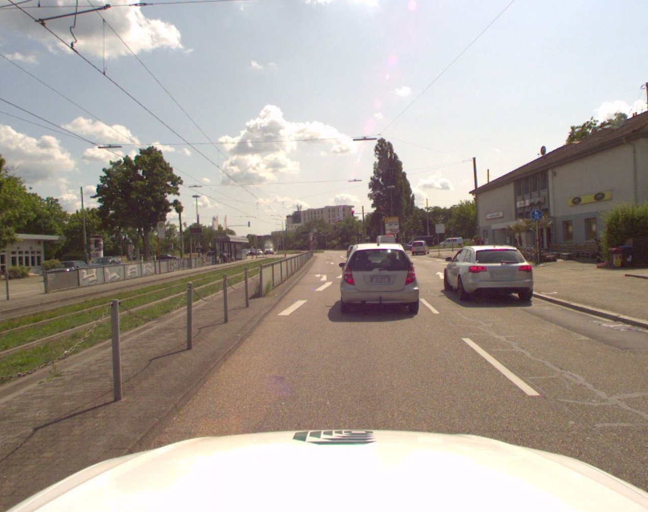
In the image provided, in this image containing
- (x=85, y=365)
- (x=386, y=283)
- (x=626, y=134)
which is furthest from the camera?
(x=626, y=134)

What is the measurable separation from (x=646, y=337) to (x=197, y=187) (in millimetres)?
57017

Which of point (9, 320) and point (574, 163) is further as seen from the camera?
point (574, 163)

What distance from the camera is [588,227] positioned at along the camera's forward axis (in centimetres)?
3228

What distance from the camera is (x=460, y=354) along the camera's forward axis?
6849 millimetres

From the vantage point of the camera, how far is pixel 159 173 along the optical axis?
53.8m

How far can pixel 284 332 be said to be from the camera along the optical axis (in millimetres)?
8739

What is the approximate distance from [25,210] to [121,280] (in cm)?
1592

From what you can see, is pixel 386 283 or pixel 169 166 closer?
pixel 386 283

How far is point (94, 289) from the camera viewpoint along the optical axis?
20.8 metres

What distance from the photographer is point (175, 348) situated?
23.1 feet

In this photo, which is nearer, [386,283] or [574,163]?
[386,283]

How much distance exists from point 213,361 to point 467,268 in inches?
322

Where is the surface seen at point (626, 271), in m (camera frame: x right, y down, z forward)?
(11.40, 0.58, 18.48)

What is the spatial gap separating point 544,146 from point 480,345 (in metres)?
42.6

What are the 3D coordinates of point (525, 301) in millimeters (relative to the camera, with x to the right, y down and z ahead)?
(5166, 1146, 12583)

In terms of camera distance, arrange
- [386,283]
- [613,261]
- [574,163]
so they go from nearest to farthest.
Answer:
[386,283] < [613,261] < [574,163]

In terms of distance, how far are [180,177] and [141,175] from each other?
472 cm

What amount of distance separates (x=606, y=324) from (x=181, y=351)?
24.2ft

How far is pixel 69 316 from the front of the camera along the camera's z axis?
1331 centimetres

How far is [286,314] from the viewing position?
11067 mm

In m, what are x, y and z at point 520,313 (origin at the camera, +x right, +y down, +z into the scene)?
(4.24, 1.22, 10.60)

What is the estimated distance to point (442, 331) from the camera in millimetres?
8442
